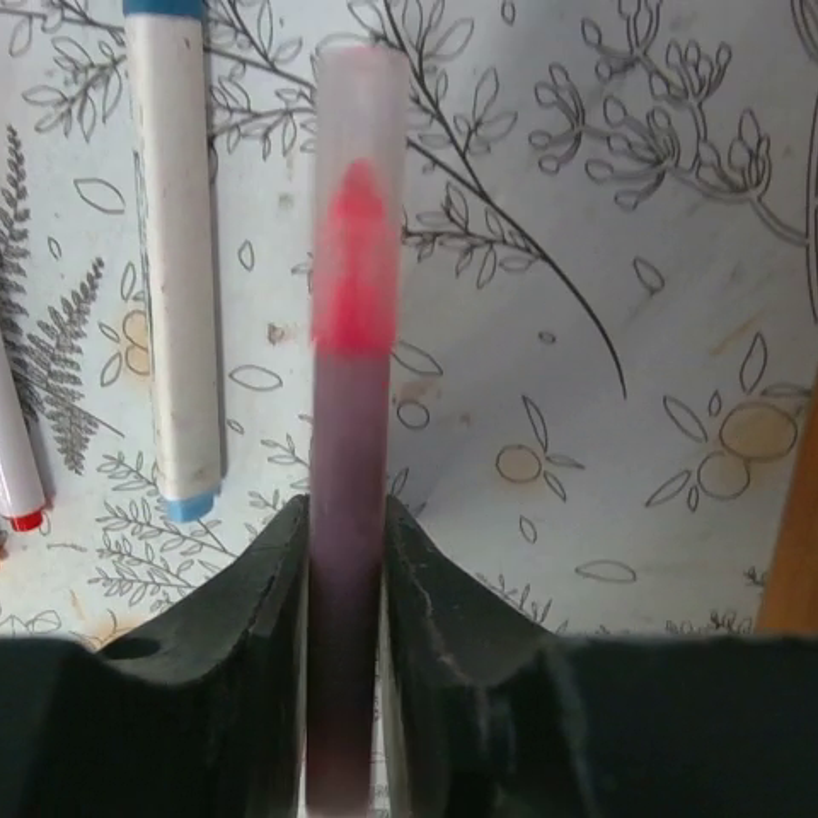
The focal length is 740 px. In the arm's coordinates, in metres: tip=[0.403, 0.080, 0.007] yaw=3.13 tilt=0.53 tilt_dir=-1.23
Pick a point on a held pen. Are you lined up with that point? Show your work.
Held pen: at (348, 426)
Where the gripper would land: (348, 498)
Offset right in the picture ≈ 0.008 m
Offset up in the picture ≈ 0.030 m
Picture right, in the arm's axes = (cos(yaw), sin(yaw)) = (cos(3.13), sin(3.13)) = (-1.000, 0.012)
Picture up, in the arm's axes = (-sin(yaw), cos(yaw)) = (-0.012, -1.000)
Move = offset right * picture right + offset up * picture up = 0.008 * (-1.000, 0.012) + 0.030 * (-0.012, -1.000) = (-0.008, -0.030) m
Goal = tip + move = (0.403, 0.080) + (-0.008, -0.030) = (0.395, 0.050) m
Distance to move = sqrt((-0.008)^2 + (-0.030)^2) = 0.031 m
Lined up (within 0.02 m)? 0.031 >= 0.02, so no
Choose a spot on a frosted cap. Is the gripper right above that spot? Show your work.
Frosted cap: at (360, 103)
Where the gripper would land: (348, 498)
Offset right in the picture ≈ 0.008 m
Offset up in the picture ≈ 0.075 m
Picture right, in the arm's axes = (cos(yaw), sin(yaw)) = (cos(3.13), sin(3.13)) = (-1.000, 0.012)
Picture up, in the arm's axes = (-sin(yaw), cos(yaw)) = (-0.012, -1.000)
Move = offset right * picture right + offset up * picture up = 0.008 * (-1.000, 0.012) + 0.075 * (-0.012, -1.000) = (-0.009, -0.075) m
Goal = tip + move = (0.403, 0.080) + (-0.009, -0.075) = (0.394, 0.005) m
Distance to move = sqrt((-0.009)^2 + (-0.075)^2) = 0.076 m
Lined up (within 0.02 m)? 0.076 >= 0.02, so no
